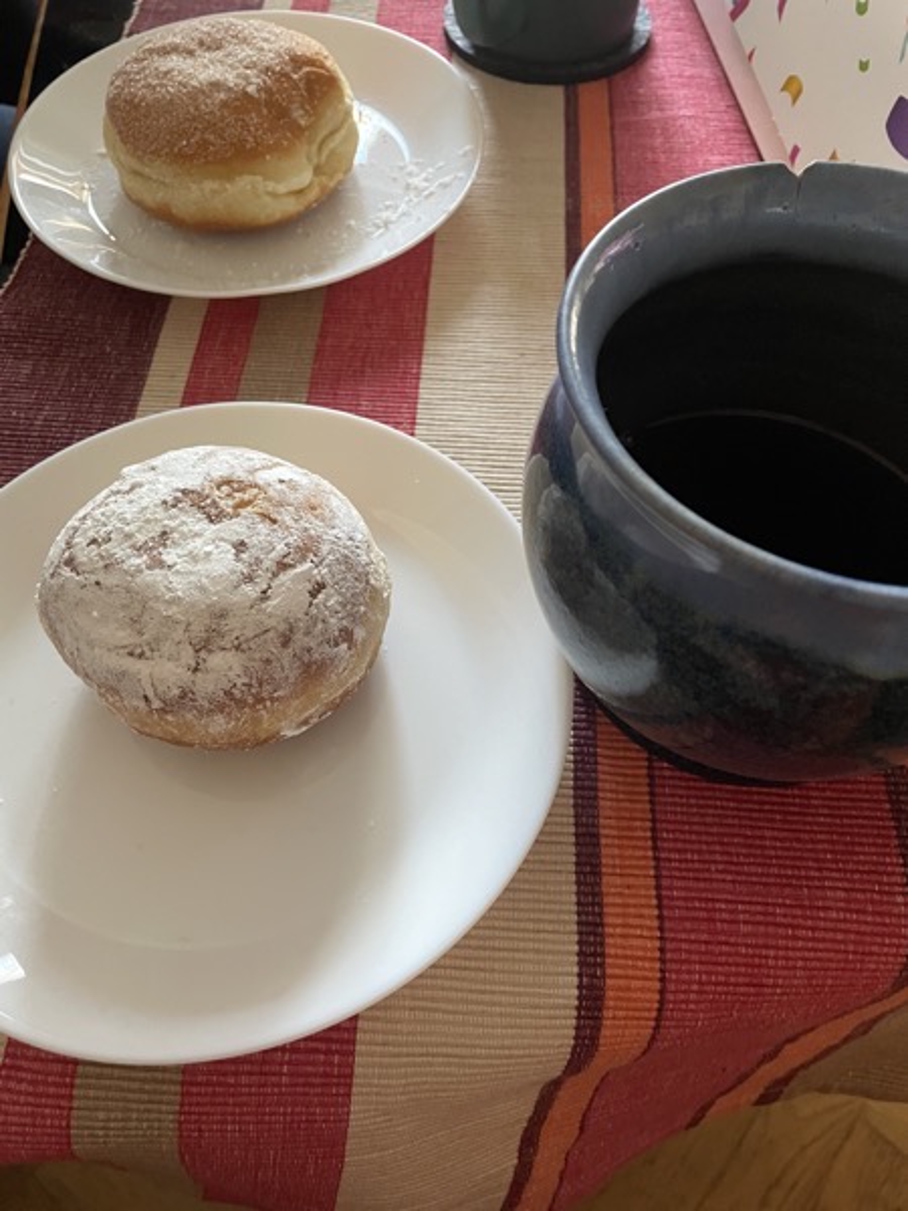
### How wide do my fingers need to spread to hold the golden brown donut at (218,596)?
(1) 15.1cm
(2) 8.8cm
2

